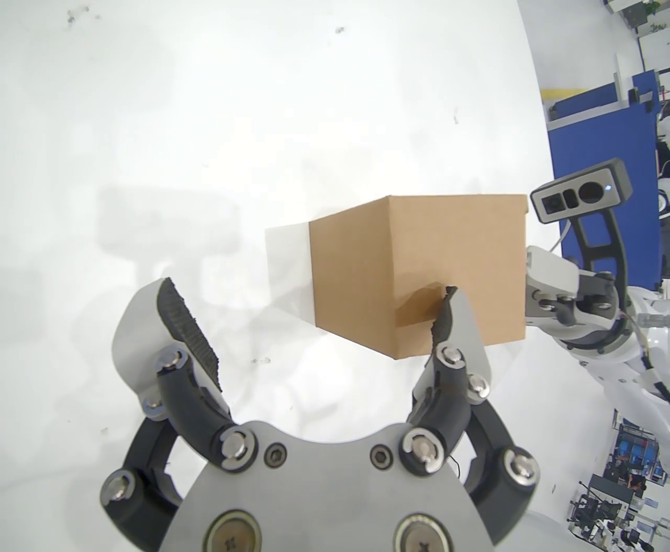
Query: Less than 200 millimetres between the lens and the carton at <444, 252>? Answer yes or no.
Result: Yes
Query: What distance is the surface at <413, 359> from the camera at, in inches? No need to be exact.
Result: 10 inches
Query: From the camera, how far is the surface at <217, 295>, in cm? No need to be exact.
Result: 15 centimetres
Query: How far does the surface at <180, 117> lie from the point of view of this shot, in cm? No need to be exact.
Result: 14 centimetres
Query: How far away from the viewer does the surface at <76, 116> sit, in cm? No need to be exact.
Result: 11 centimetres
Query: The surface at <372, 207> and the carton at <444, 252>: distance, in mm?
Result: 41 millimetres
